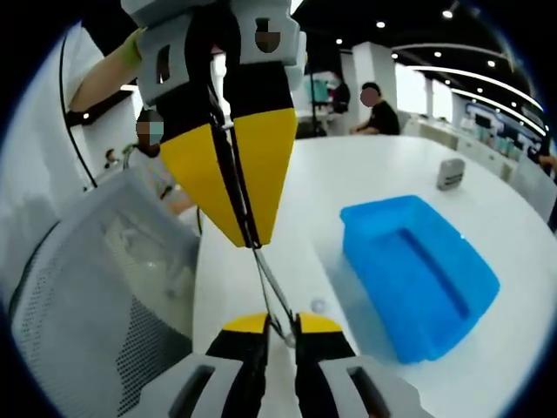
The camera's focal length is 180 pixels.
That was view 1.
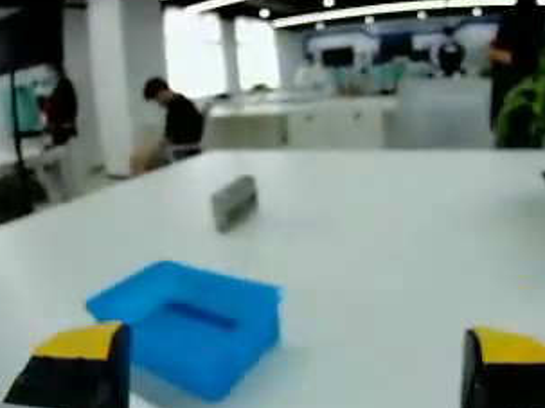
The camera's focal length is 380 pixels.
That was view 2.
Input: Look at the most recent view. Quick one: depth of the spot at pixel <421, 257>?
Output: 18.4in.
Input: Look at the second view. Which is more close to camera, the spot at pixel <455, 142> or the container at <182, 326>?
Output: The container at <182, 326>.
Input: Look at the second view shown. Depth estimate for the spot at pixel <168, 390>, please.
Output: 11.6in.
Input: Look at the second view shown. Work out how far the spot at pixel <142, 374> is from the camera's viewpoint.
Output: 12.3in.
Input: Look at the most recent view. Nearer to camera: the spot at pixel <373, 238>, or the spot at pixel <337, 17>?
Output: The spot at pixel <373, 238>.
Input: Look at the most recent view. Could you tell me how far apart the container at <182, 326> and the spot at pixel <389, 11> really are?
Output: 202.7in.
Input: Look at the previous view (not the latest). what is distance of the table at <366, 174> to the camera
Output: 14.9in.
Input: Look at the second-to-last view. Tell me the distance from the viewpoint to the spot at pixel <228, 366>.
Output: 1.9in.
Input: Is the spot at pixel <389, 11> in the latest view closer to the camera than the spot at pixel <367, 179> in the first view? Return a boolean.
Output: False
